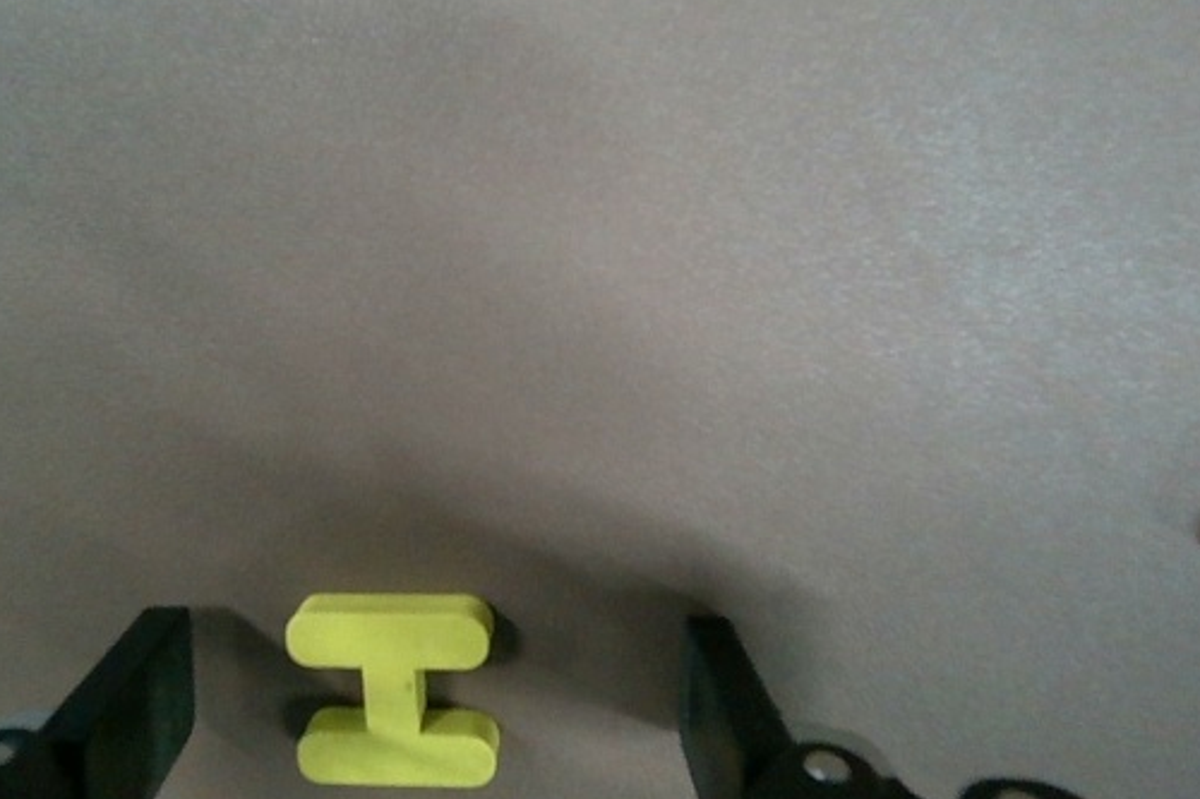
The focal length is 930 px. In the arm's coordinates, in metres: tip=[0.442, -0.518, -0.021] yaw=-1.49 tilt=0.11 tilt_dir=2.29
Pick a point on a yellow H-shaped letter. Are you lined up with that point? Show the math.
Yellow H-shaped letter: at (387, 740)
Where the gripper would land: (436, 669)
Error right in the image ≈ -0.004 m
Error up in the image ≈ 0.000 m
Image right, in the arm's axes = (cos(yaw), sin(yaw)) = (cos(-1.49), sin(-1.49)) = (0.081, -0.997)
Image up, in the arm's axes = (-sin(yaw), cos(yaw)) = (0.997, 0.081)
Move = error right × image right + error up × image up = -0.004 × (0.081, -0.997) + 0.000 × (0.997, 0.081) = (0.000, 0.004) m
Goal = tip + move = (0.442, -0.518) + (0.000, 0.004) = (0.442, -0.514) m
Distance to move = √(0.000² + 0.004²) = 0.004 m
Lined up (within 0.02 m)? 0.004 < 0.02, so yes
